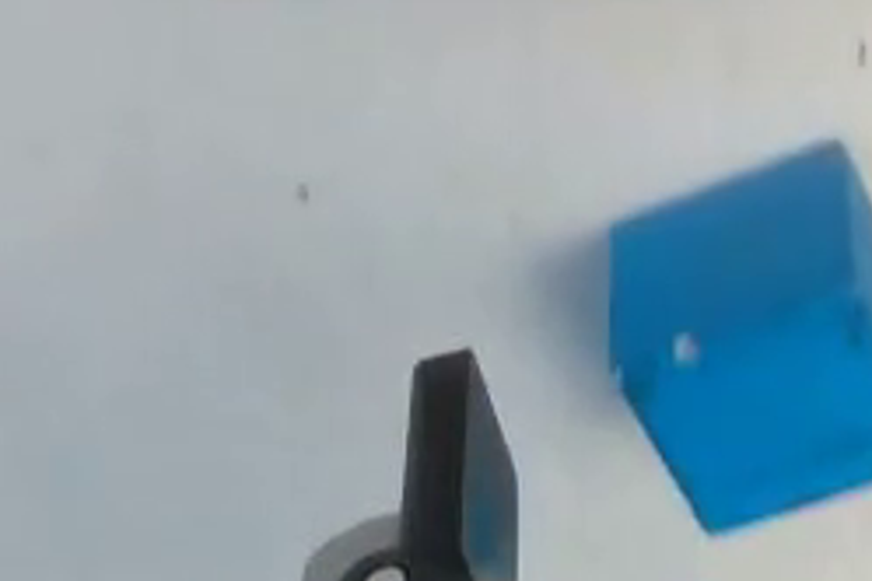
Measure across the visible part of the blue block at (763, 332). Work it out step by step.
True size ≈ 6.5 cm
Opposite edges: (710, 190), (825, 495)
Size in pixels = √((825 − 710)² + (495 − 190)²) = 326 px
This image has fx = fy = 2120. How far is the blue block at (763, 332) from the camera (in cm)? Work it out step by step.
Depth = focal length × true size / size in pixels = 2120 × 6.5 / 326 = 42.3 cm
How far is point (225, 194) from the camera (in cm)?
43.3
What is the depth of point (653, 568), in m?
0.50
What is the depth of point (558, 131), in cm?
42.0
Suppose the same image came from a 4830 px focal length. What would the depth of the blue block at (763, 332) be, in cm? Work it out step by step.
Depth = focal length × true size / size in pixels = 4830 × 6.5 / 326 = 96.3 cm
